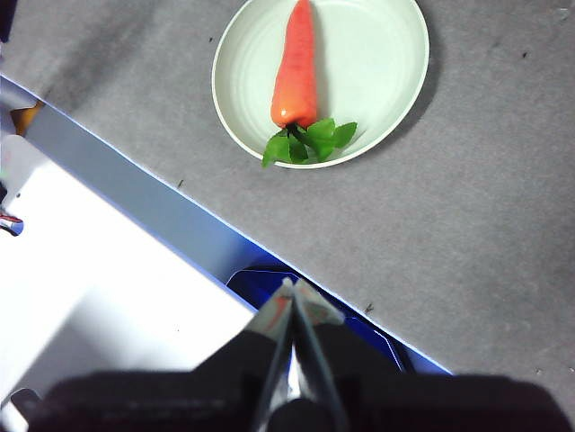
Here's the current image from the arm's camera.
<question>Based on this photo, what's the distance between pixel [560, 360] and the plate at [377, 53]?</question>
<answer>29.1 centimetres</answer>
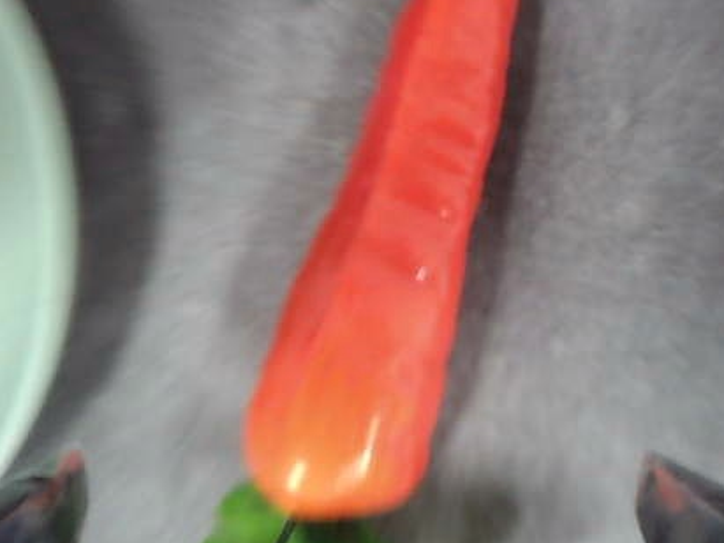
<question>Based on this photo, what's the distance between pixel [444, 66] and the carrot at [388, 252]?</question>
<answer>4.2 centimetres</answer>
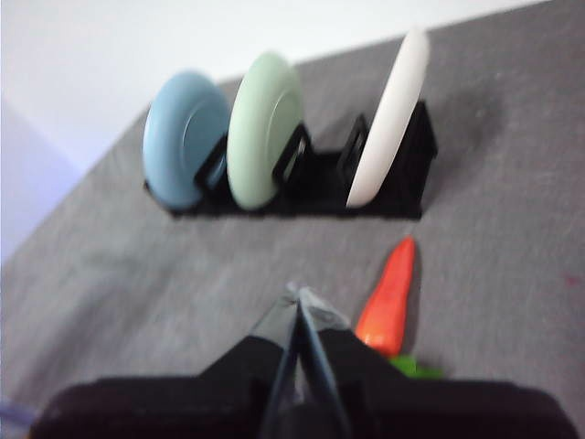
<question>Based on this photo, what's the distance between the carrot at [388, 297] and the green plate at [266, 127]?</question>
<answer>22.7 centimetres</answer>
